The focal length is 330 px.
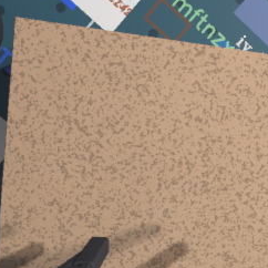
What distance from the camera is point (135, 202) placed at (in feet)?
0.764

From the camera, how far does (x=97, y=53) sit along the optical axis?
0.226 m

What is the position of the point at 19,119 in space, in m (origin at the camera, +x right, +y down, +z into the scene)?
(-0.074, -0.010, 0.239)

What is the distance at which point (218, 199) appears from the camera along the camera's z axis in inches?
8.78

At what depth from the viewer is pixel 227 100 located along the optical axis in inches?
8.44

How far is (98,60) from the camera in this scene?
0.226m

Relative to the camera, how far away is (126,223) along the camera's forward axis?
236 mm

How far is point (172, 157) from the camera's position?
0.225 meters

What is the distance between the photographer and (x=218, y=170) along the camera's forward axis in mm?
221

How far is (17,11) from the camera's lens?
1.081ft
